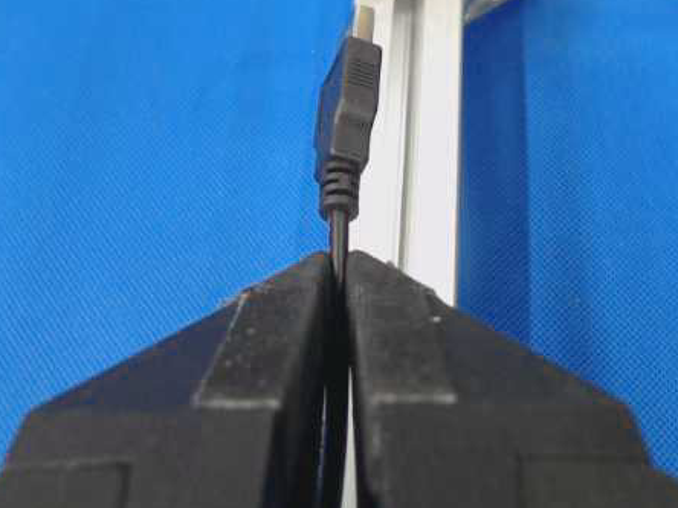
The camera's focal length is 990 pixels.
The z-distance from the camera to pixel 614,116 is 11 inches.
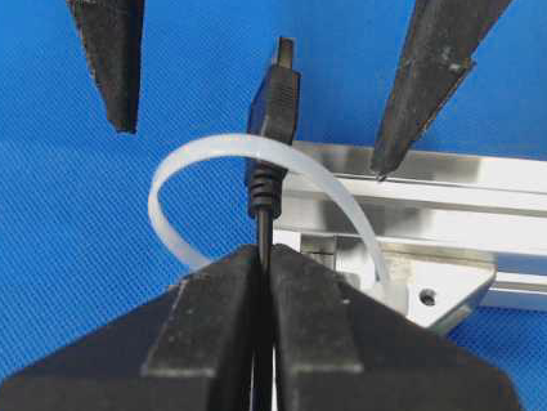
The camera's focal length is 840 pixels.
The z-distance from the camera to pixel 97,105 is 10 inches.
